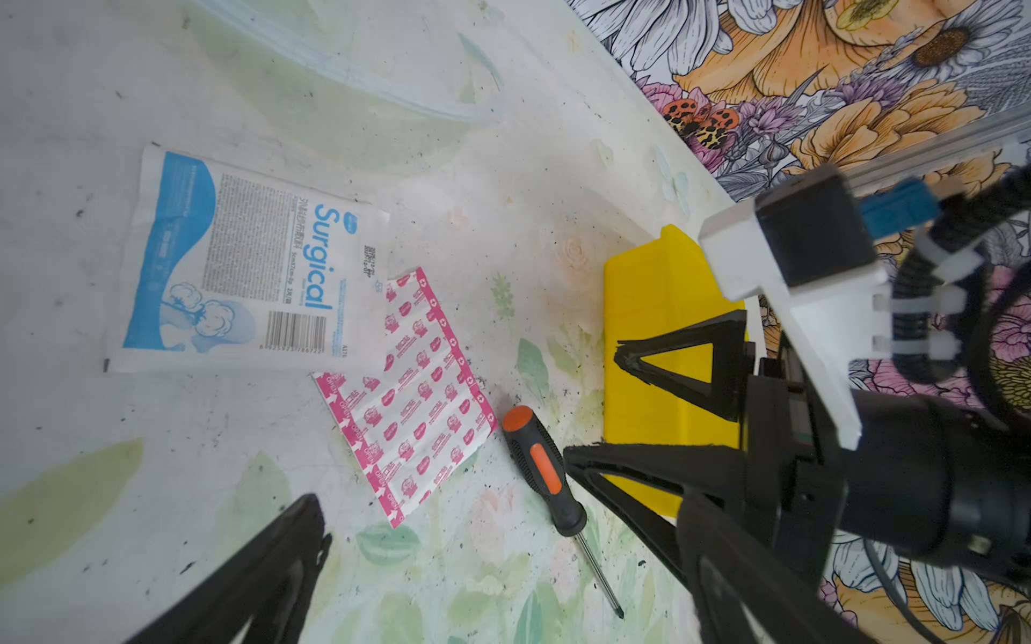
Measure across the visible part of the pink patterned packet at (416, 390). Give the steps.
Real span ≈ 8.5 cm
Edges: (341, 430), (467, 365)
Span in the image = √((467 - 341)² + (430 - 365)²) = 142 px
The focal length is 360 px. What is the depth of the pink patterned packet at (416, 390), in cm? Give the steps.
Depth = focal length × real span / span in the image = 360 × 8.5 / 142 = 21.5 cm
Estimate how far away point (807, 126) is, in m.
0.627
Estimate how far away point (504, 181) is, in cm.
31.2
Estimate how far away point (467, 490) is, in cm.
23.2
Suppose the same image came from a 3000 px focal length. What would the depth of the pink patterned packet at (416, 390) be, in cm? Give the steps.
Depth = focal length × real span / span in the image = 3000 × 8.5 / 142 = 179.6 cm
